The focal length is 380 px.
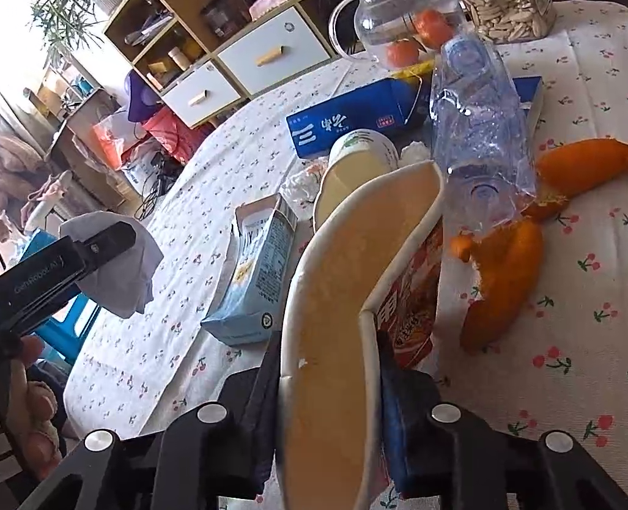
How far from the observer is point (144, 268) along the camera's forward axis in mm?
241

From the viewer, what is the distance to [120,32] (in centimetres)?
119.0

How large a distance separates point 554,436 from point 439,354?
11.9cm

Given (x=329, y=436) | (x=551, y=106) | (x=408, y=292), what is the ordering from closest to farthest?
(x=329, y=436), (x=408, y=292), (x=551, y=106)

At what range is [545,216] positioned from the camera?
0.605ft

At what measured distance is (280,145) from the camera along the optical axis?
0.458 m

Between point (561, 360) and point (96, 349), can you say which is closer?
point (561, 360)

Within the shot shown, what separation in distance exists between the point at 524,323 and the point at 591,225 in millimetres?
70

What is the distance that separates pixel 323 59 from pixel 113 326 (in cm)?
94.6

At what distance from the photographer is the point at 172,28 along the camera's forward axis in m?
1.127

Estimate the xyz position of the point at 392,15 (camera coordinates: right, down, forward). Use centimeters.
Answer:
(8.8, -27.7, 36.7)

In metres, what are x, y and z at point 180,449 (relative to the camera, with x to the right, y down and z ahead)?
(-0.028, 0.040, 0.066)

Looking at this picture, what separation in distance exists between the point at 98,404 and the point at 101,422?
0.037 m

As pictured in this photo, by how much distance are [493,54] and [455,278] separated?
0.541 ft

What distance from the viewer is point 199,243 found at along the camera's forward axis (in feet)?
1.412

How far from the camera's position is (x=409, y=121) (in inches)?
11.01

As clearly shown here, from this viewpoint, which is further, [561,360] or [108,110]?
[108,110]

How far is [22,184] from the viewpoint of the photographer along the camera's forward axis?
200.2cm

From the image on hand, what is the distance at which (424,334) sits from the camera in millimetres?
153

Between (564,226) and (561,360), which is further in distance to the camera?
(564,226)

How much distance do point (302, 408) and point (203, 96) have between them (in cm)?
144.0

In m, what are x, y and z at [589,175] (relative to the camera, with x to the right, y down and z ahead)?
(0.156, -0.045, 0.169)

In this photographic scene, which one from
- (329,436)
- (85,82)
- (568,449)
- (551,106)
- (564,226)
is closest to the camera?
(568,449)
